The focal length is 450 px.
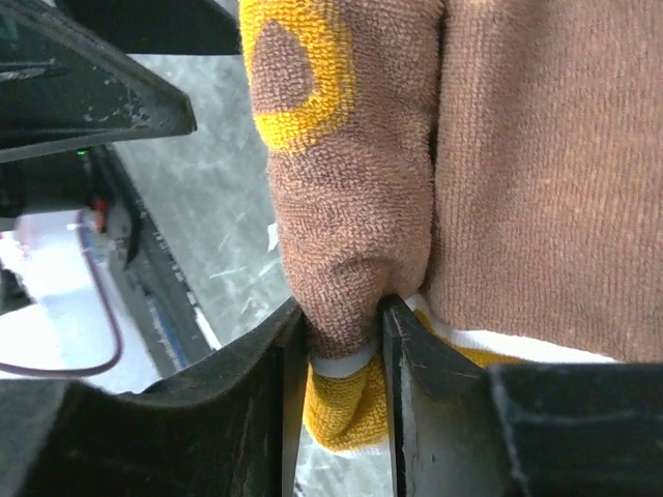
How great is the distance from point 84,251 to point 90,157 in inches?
5.66

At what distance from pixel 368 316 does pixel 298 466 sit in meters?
0.183

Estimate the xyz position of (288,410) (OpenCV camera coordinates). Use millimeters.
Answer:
(-9, 36, 100)

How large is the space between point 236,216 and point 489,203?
178 mm

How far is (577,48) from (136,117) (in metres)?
0.128

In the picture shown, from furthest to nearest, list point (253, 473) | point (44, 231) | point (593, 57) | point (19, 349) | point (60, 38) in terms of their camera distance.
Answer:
point (19, 349) > point (44, 231) > point (60, 38) > point (593, 57) > point (253, 473)

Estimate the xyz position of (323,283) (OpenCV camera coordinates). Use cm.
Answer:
(-0.2, 0.9, 12.1)

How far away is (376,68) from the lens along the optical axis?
0.374ft

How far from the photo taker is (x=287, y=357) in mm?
100

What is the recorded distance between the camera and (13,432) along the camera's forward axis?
0.033m

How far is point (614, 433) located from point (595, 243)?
0.095 metres

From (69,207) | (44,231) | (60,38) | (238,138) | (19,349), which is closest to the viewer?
(60,38)

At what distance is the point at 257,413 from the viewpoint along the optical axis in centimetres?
7.4

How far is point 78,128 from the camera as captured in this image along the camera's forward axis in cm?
14.7

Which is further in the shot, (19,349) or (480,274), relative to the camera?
(19,349)

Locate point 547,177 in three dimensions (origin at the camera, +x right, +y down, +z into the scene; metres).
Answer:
(0.059, -0.019, 0.118)

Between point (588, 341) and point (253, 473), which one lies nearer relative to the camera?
point (253, 473)

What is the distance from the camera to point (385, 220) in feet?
0.387

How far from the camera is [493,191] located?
4.97 inches

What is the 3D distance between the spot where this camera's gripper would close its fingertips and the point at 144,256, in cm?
29.5

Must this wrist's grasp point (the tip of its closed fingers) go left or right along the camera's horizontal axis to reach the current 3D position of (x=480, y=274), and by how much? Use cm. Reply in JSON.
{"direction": "right", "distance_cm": 4.0}

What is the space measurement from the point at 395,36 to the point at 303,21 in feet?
0.081

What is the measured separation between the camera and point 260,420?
0.249 feet

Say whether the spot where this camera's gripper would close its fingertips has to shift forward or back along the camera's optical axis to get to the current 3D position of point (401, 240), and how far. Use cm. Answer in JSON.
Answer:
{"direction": "back", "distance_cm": 2.7}

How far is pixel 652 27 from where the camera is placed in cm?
9.7

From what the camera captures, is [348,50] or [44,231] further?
[44,231]

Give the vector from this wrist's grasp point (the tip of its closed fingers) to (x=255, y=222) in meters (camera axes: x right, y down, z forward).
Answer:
(-0.048, -0.033, 0.109)
